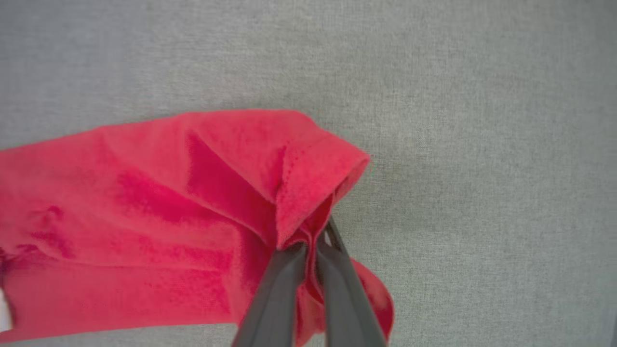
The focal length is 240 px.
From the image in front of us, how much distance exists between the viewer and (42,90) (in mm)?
162

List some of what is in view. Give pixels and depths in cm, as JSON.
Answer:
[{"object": "red fabric", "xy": [145, 192], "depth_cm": 14.8}]

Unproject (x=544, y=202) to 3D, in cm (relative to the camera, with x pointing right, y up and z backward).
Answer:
(16.2, -2.0, -15.8)

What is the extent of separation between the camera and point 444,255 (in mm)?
156

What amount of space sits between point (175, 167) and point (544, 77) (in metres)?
0.256

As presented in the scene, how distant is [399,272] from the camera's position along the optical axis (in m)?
0.156

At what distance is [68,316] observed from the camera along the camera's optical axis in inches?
5.92

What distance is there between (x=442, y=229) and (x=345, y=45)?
0.459 ft

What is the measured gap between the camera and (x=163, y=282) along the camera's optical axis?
150 millimetres

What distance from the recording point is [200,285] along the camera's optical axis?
0.150 metres

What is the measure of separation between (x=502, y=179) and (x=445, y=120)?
0.184 ft

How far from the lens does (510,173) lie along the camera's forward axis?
15.9 cm

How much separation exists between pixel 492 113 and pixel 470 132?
2.2 cm

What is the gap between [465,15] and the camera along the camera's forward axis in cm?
16.5

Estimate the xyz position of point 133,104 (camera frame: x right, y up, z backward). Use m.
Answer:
(-0.119, 0.047, -0.159)
